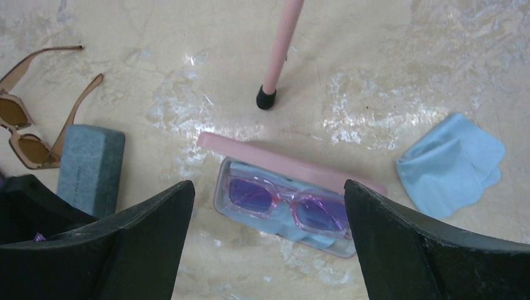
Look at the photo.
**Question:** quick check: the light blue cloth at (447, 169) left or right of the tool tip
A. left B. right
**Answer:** B

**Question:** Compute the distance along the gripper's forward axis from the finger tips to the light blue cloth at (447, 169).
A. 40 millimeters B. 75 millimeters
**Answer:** B

